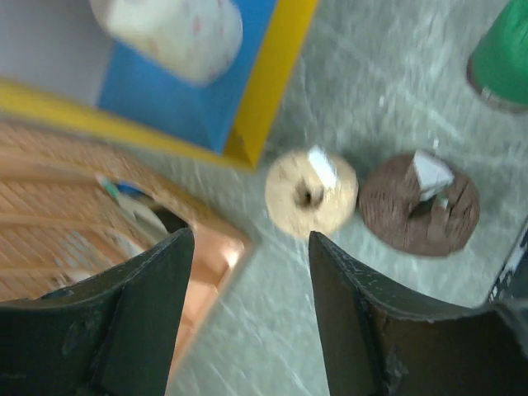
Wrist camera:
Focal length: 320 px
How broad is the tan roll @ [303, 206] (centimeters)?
10.6 cm
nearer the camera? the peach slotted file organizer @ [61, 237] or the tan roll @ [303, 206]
The tan roll
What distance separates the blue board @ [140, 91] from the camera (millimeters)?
414 mm
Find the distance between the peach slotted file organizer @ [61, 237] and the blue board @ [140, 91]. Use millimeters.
317 mm
